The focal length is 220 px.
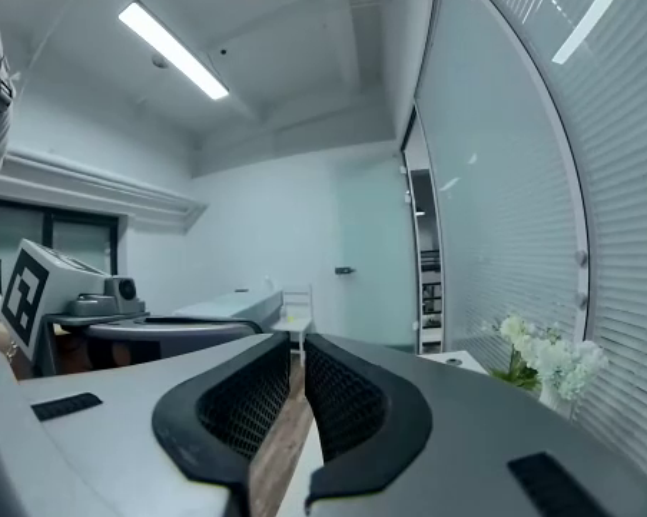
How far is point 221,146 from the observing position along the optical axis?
268.4 cm

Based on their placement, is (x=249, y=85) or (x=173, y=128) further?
(x=173, y=128)

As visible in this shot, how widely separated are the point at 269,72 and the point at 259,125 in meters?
0.766

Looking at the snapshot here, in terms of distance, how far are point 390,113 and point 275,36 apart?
5.140 feet

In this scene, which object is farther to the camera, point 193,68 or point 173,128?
point 173,128

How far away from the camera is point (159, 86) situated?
5.188 ft

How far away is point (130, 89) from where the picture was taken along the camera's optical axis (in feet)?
4.820

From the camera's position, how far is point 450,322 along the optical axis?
4.319ft

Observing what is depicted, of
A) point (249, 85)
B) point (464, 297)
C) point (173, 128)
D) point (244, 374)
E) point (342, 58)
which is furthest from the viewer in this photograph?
point (173, 128)

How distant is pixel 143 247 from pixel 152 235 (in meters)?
0.205

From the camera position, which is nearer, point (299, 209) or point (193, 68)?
point (193, 68)

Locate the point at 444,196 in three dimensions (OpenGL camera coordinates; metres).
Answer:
(0.767, 0.364, -1.245)

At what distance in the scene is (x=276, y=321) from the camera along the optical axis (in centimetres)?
239.3

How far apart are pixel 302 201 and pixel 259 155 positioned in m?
0.915

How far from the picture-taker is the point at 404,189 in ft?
7.269

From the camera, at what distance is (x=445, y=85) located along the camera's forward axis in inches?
32.96

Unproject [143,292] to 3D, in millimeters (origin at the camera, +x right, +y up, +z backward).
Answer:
(-2222, -509, -2182)

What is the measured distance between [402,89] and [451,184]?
3.636 ft

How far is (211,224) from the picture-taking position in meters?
2.738

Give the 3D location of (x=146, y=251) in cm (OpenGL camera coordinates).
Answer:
(-225.6, 2.5, -224.1)

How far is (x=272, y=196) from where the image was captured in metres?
2.537

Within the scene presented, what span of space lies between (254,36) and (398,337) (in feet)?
11.581

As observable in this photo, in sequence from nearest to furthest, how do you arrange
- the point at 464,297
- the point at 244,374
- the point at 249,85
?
the point at 244,374, the point at 464,297, the point at 249,85
